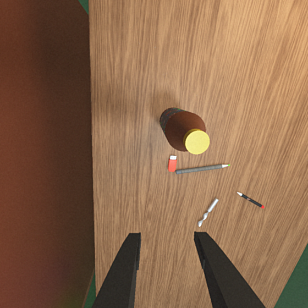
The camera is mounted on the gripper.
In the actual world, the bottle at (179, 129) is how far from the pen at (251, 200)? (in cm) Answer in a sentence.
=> Taking depth into account, the bottle at (179, 129) and the pen at (251, 200) are 38.2 centimetres apart.
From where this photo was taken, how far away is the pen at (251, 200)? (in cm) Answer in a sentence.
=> From the lens, the pen at (251, 200) is about 46.6 centimetres away.
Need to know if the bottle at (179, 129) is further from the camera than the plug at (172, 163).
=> nope
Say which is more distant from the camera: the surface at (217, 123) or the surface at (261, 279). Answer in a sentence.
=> In this photo, of the surface at (217, 123) and the surface at (261, 279), the more distant one is the surface at (261, 279).
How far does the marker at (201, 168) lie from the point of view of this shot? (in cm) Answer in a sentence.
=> Measured from the camera, the marker at (201, 168) is 42.4 centimetres away.
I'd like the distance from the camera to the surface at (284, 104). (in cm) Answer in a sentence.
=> The distance from the camera to the surface at (284, 104) is 39.0 centimetres.
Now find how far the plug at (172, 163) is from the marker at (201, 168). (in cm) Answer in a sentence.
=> A string stretched from the marker at (201, 168) to the plug at (172, 163) would measure 7.8 centimetres.
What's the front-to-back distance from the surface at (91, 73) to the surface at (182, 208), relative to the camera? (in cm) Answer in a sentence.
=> Subtracting the depth of the surface at (91, 73) from that of the surface at (182, 208) gives 12.4 centimetres.
